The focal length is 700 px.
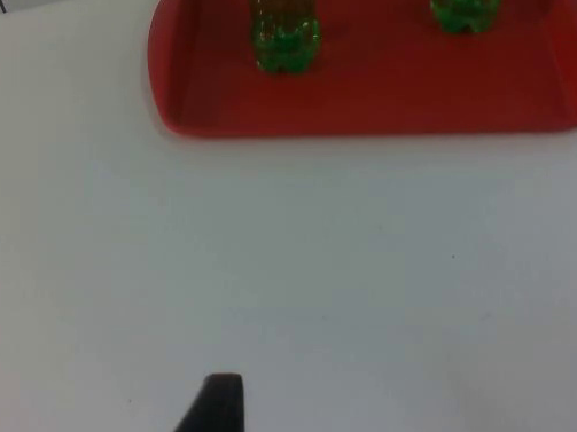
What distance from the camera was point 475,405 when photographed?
41.6 centimetres

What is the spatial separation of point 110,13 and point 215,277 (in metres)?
0.35

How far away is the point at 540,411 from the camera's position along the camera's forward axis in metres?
0.41

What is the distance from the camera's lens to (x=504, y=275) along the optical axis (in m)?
0.47

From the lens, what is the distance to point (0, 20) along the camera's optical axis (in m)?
0.70

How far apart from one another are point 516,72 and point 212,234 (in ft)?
0.96

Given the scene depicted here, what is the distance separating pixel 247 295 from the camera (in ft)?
1.55

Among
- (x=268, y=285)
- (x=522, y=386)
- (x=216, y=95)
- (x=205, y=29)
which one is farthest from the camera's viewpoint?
(x=205, y=29)

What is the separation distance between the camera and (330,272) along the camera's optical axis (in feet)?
1.58

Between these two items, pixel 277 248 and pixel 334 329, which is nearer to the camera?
pixel 334 329

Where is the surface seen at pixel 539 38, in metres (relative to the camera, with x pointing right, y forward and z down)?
(0.218, 0.627, -0.154)

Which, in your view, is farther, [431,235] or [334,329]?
[431,235]

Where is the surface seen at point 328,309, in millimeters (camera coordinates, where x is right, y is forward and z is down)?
(26, 463, 62)

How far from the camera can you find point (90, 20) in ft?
2.28

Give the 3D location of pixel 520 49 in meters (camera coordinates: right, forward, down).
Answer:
(0.199, 0.620, -0.143)

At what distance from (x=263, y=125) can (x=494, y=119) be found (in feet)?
0.60

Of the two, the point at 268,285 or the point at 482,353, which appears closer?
the point at 482,353

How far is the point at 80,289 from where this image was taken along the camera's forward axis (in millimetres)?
484

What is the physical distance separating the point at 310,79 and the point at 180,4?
149 mm

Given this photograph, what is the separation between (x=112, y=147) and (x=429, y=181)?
255 millimetres

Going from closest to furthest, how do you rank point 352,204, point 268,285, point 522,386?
point 522,386 → point 268,285 → point 352,204

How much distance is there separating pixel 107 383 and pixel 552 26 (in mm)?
475

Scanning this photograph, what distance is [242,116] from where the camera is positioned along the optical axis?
0.59 m
